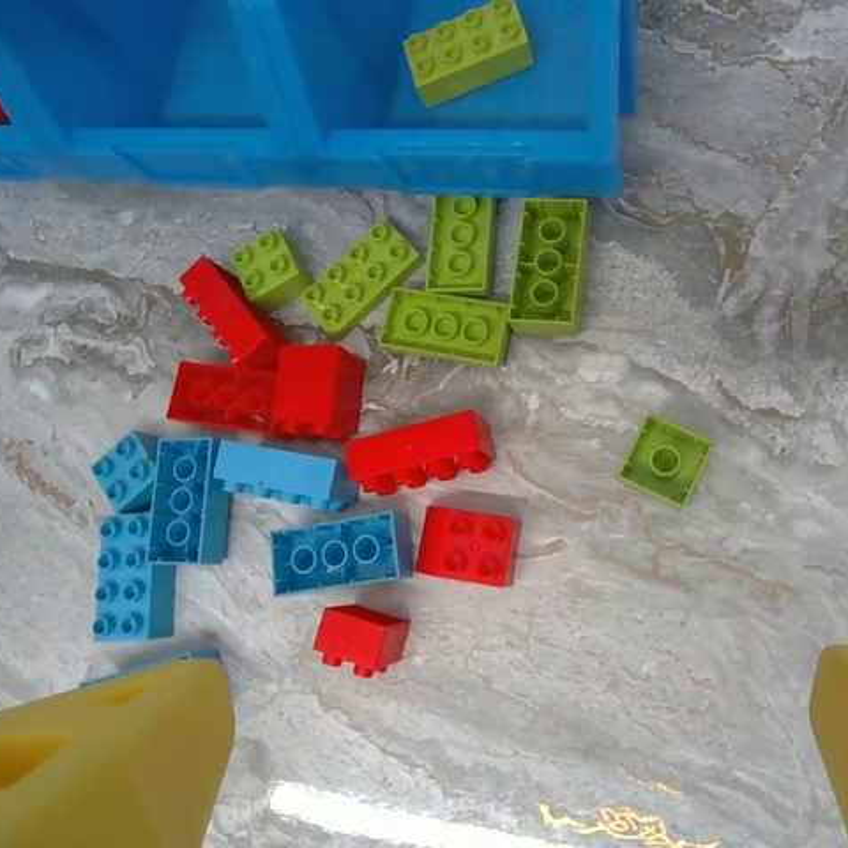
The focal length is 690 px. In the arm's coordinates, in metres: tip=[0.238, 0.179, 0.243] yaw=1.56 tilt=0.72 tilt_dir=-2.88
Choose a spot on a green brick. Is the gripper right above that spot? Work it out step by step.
Green brick: at (467, 46)
Where the gripper would land: (638, 623)
Error right in the picture ≈ -0.068 m
Error up in the picture ≈ 0.295 m
Picture right, in the arm's axes = (cos(yaw), sin(yaw)) = (cos(1.56), sin(1.56)) = (0.011, 1.000)
Picture up, in the arm's axes = (-sin(yaw), cos(yaw)) = (-1.000, 0.011)
Move = error right * picture right + error up * picture up = -0.068 * (0.011, 1.000) + 0.295 * (-1.000, 0.011) = (-0.296, -0.065) m
Target = tip + move = (0.238, 0.179) + (-0.296, -0.065) = (-0.058, 0.114) m
Length of the move = sqrt((-0.296)^2 + (-0.065)^2) = 0.303 m
Lined up (within 0.02 m)? 0.303 >= 0.02, so no
